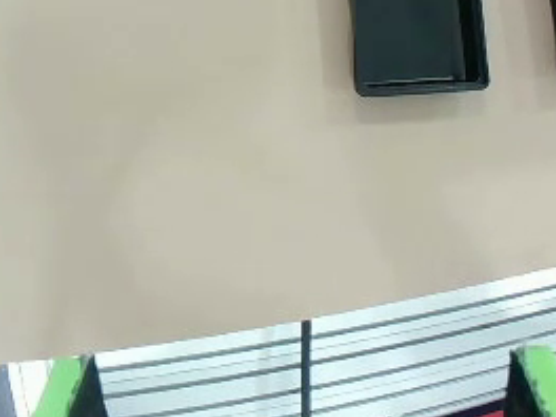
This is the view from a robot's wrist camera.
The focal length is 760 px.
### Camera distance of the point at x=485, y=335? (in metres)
0.91 m.

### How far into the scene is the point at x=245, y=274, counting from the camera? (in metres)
0.69 m.

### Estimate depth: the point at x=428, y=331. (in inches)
35 in.

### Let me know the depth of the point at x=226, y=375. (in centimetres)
82 cm.

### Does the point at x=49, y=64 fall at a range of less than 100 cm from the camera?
Yes.

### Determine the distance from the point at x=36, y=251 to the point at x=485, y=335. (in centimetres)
55 cm.

